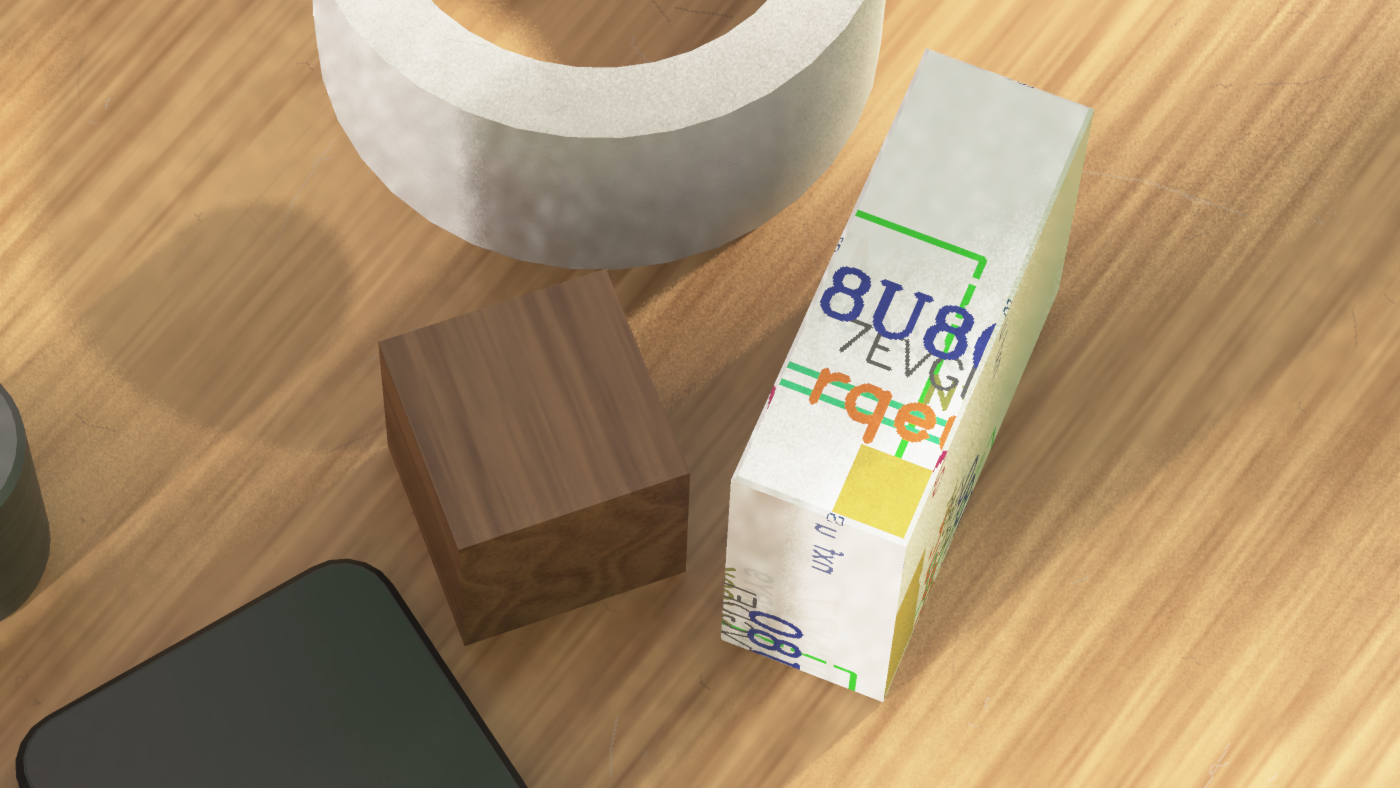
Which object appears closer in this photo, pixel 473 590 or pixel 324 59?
pixel 473 590

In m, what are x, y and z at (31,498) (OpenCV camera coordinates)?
(-0.111, 0.017, 0.771)

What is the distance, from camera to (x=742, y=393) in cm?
81.2

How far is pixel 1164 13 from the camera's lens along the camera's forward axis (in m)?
0.848

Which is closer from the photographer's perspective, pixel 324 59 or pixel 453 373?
pixel 453 373

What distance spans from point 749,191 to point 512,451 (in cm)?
7.8

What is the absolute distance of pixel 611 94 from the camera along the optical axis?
30.83 inches

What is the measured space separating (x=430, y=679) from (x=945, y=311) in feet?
0.360

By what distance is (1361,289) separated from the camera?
2.703 feet

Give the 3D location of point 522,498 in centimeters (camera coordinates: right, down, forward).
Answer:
(-2.9, 1.7, 75.8)

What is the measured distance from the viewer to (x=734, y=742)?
0.784 metres

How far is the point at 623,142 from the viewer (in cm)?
78.1

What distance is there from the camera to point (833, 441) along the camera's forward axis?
73.5 centimetres

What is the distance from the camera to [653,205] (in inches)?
31.62

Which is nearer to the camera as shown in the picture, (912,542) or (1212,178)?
(912,542)

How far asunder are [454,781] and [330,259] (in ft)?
0.346

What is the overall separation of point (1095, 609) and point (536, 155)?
124 millimetres
